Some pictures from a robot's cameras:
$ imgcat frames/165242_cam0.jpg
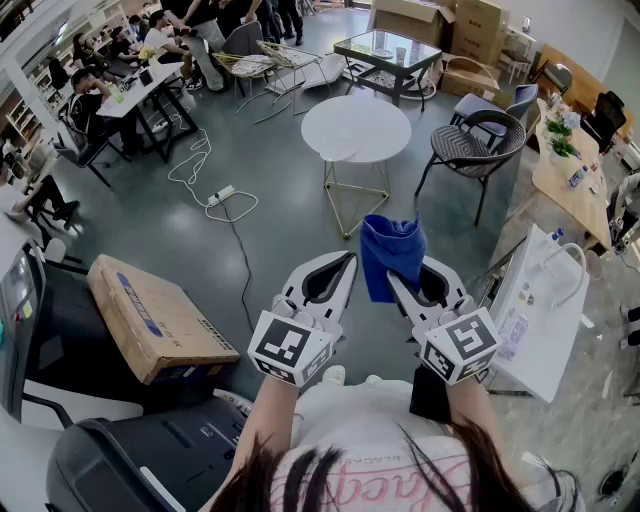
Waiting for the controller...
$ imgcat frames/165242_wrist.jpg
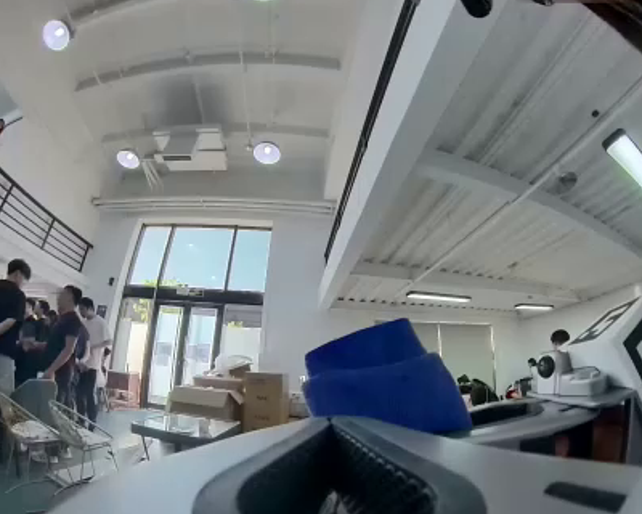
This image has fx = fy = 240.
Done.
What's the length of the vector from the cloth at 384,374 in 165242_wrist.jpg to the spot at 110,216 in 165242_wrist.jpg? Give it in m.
7.9 m
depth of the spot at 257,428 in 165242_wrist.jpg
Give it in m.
2.7 m
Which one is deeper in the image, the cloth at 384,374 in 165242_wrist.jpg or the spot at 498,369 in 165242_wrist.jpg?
the spot at 498,369 in 165242_wrist.jpg
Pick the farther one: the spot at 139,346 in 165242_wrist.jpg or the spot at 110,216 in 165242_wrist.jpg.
the spot at 110,216 in 165242_wrist.jpg
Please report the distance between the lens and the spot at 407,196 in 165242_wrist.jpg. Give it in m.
2.1 m
